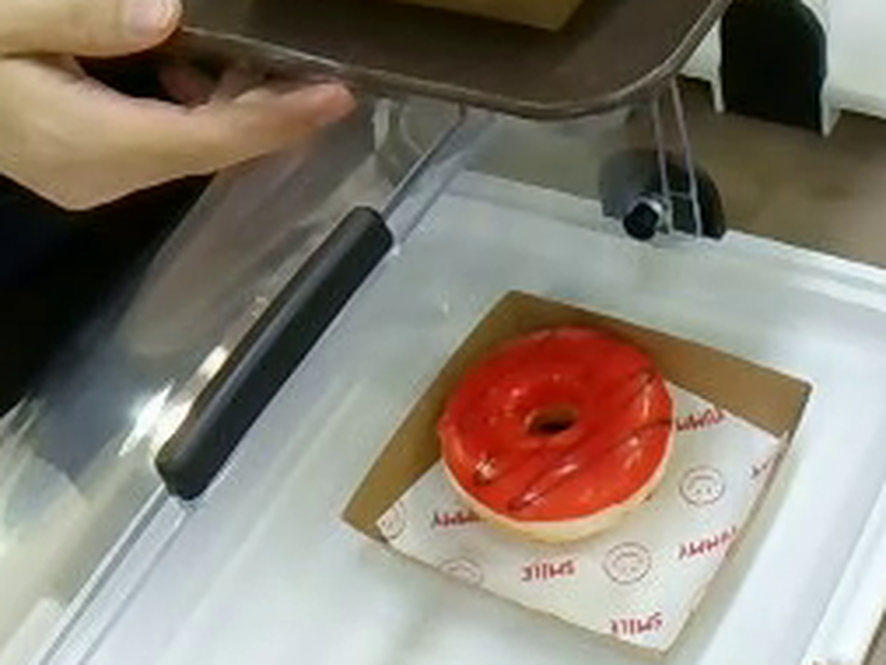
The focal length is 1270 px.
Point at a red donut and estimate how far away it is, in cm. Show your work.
Location: (555, 432)
Edge pixels: (479, 511), (640, 350)
Size in the image = √((640 - 479)² + (511 - 350)²) = 228 px
Real size ≈ 9.2 cm
Depth = focal length × real size / size in the image = 1270 × 9.2 / 228 = 51.2 cm
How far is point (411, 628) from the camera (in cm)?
48.5
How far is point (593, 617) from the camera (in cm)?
47.0
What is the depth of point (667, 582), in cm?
47.7
